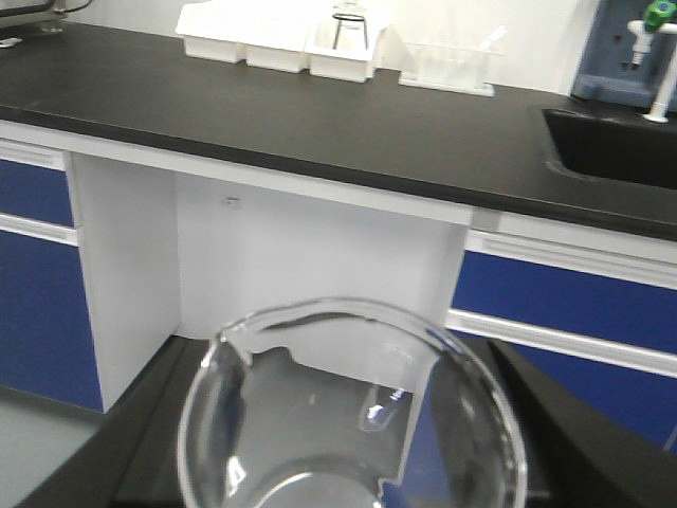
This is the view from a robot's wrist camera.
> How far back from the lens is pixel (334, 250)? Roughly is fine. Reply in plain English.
The depth is 125 centimeters.
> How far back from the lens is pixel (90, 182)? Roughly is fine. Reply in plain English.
The depth is 95 centimeters.
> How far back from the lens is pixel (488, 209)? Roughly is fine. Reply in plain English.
The depth is 73 centimeters.
